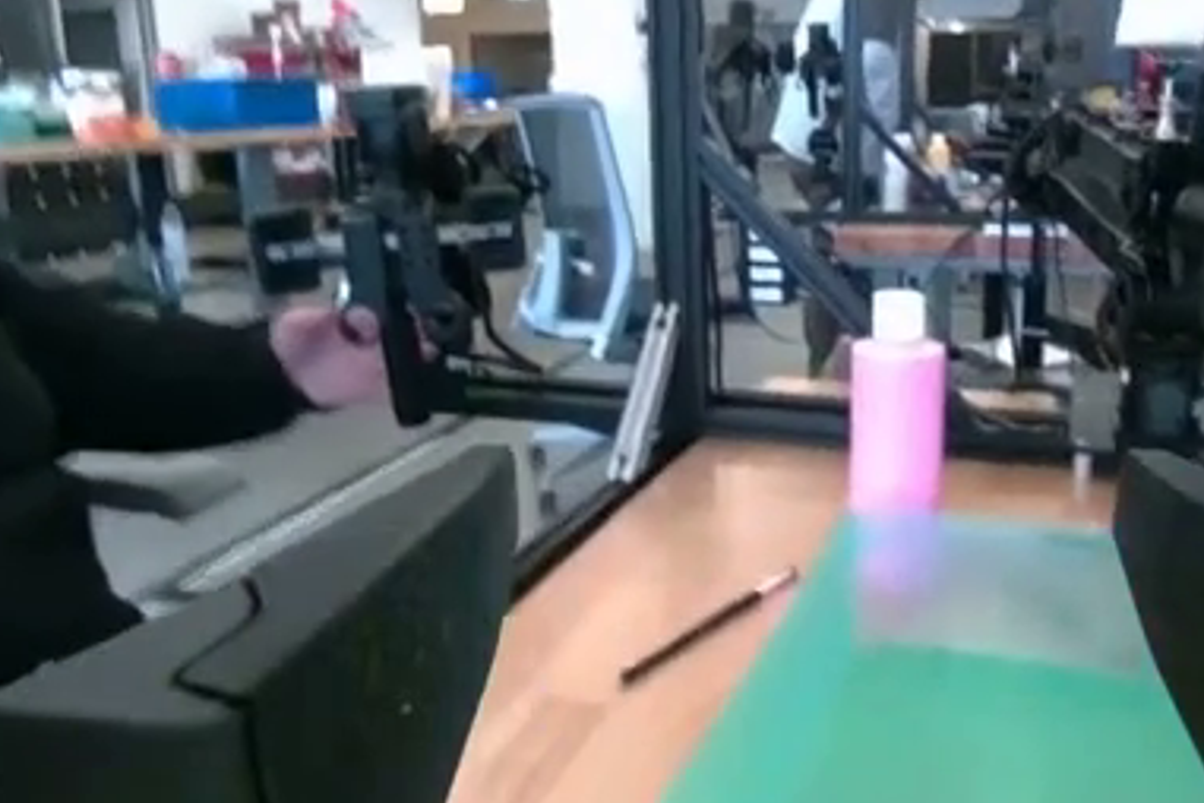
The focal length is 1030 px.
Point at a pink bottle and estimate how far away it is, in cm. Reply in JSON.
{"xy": [895, 358], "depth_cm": 53.3}
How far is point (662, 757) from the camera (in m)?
0.427
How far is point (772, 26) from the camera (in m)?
2.328
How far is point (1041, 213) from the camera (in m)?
0.919
